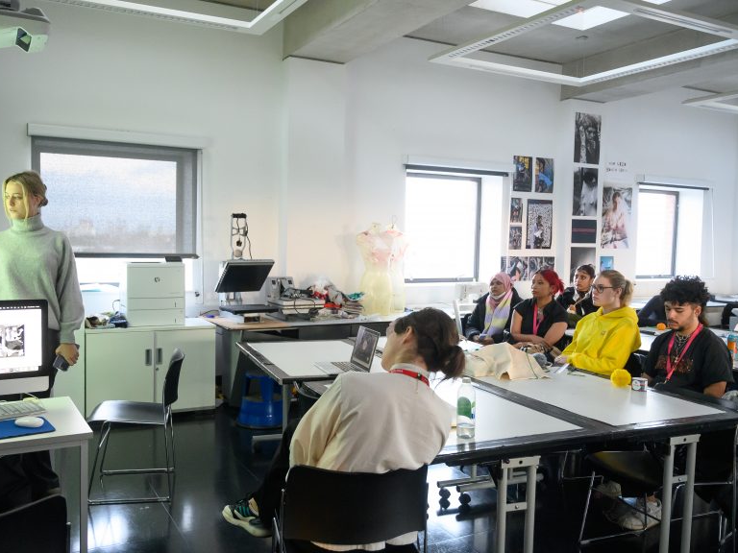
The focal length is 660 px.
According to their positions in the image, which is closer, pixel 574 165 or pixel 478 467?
pixel 478 467

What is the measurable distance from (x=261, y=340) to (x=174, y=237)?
1169mm

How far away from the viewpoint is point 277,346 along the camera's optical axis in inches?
165

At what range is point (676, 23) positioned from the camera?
14.4ft

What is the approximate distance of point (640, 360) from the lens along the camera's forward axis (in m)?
4.35

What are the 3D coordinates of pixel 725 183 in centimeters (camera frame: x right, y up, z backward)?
(460, 120, -884)

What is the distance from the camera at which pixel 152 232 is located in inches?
209

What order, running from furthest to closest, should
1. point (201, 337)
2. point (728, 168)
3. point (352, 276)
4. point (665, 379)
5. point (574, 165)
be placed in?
point (728, 168)
point (574, 165)
point (352, 276)
point (201, 337)
point (665, 379)

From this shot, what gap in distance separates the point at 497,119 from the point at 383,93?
1391 mm

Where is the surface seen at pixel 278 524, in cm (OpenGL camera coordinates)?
(-31, -85, -225)

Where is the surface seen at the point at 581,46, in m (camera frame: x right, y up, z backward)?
(2.08, 2.26, -6.62)

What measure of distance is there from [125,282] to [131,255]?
23.1 inches

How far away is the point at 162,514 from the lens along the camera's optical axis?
3.19 m

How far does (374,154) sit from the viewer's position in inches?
247

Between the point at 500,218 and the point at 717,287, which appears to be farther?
the point at 717,287

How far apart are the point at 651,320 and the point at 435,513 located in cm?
429

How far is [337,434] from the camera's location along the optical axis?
75.3 inches

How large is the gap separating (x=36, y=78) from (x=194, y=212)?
156 centimetres

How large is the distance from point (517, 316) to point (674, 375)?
64.7 inches

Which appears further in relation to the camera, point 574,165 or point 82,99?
point 574,165

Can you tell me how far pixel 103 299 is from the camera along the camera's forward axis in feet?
16.8

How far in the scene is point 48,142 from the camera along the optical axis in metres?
4.85

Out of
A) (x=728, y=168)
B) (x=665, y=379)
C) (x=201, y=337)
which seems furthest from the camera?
(x=728, y=168)
